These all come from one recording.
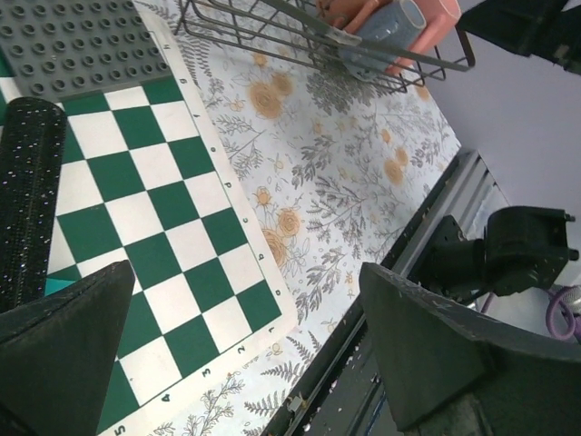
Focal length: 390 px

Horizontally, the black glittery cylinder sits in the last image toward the left.
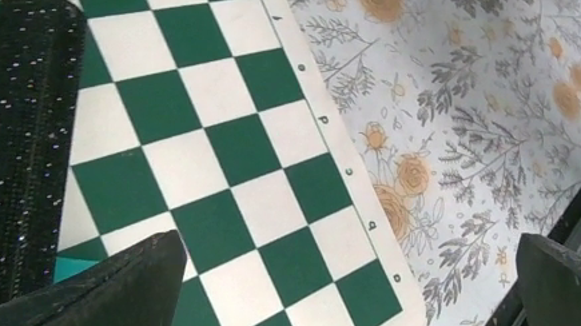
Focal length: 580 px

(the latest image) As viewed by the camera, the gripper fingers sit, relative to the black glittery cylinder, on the right.
